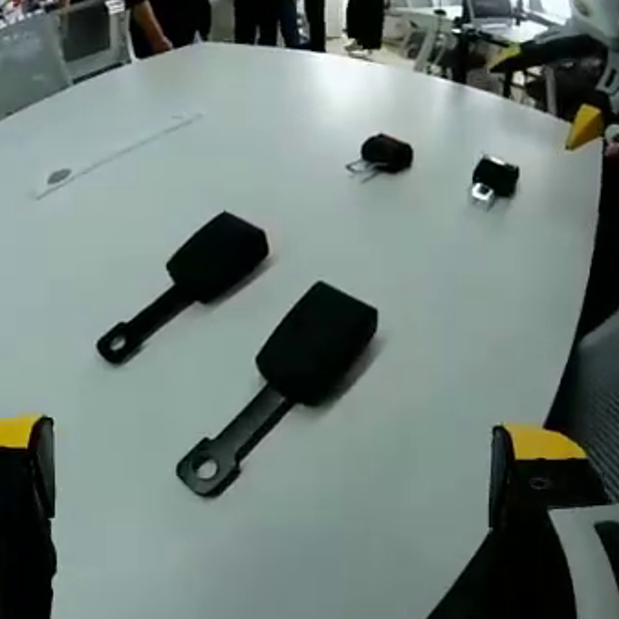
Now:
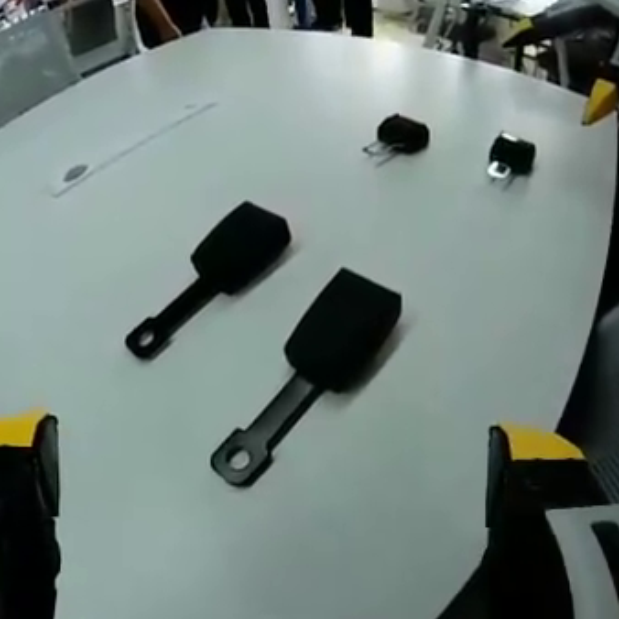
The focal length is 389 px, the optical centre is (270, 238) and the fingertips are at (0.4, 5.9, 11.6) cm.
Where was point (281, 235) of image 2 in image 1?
[258, 246]
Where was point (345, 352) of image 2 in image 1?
[318, 365]
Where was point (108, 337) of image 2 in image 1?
[81, 342]
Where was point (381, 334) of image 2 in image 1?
[356, 348]
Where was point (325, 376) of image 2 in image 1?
[296, 388]
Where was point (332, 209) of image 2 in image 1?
[312, 223]
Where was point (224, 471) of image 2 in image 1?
[190, 481]
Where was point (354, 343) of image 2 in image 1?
[328, 356]
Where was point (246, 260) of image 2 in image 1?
[222, 270]
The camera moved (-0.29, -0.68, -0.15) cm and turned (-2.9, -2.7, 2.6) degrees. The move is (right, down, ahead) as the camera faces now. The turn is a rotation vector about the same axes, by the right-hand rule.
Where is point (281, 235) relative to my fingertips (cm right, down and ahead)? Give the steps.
In image 1: (258, 246)
Lens distortion: small
With the camera's turn undone = (258, 246) rotated by (2.9, 2.7, -2.6) degrees = (276, 226)
Shift in y = 226 - 235 = -9 px, too small to triangulate
Depth ≈ 31.2 cm
Right of the camera = (x - centre x) × depth / focal length = (281 - 270) × 31.2 / 389 = 0.9 cm
Down from the camera = (y - centre y) × depth / focal length = (235 - 238) × 31.2 / 389 = -0.2 cm
Offset = (right, down, depth) - fingertips = (0.9, -0.2, 31.2) - (0.4, 5.9, 11.6) = (0.5, -6.1, 19.6) cm
Would the fingertips close on that exact spot? no
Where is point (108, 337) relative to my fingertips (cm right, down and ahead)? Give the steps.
In image 1: (81, 342)
Lens distortion: too large to triangulate
Depth ≈ 28.0 cm
Right of the camera ≈ -12.7 cm
Down from the camera ≈ 7.8 cm
Offset = (right, down, depth) - fingertips = (-12.7, 7.8, 28.0) - (0.4, 5.9, 11.6) = (-13.1, 1.9, 16.4) cm
Would the fingertips close on that exact spot? no
